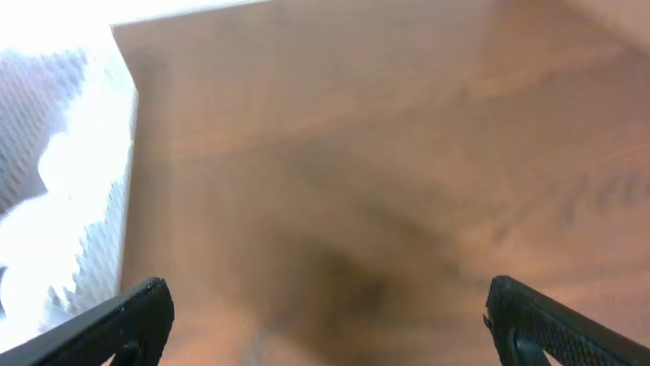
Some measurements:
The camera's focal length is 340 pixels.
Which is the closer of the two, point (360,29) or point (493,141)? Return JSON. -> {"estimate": "point (493,141)"}
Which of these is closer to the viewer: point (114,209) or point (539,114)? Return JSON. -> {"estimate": "point (114,209)"}
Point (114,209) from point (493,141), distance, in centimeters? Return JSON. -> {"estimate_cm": 39.2}
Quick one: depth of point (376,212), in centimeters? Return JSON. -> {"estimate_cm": 31.4}
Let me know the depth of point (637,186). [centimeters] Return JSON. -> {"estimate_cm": 32.0}
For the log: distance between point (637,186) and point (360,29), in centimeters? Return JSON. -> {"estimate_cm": 38.1}
